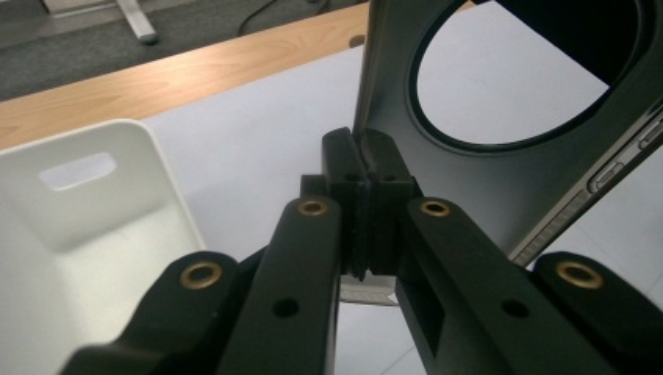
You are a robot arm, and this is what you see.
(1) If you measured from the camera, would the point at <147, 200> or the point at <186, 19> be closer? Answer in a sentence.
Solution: The point at <147, 200> is the nearer one.
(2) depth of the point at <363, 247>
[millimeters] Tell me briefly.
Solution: Depth: 91 millimeters.
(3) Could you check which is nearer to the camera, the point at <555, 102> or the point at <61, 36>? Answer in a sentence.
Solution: Pretty sure it's the point at <555, 102>.
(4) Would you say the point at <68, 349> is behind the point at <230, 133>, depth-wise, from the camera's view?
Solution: No.
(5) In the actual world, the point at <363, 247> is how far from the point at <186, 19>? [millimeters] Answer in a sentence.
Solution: That's roughly 1637 millimeters.
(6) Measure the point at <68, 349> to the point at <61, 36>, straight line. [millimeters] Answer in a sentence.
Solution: That's roughly 1490 millimeters.
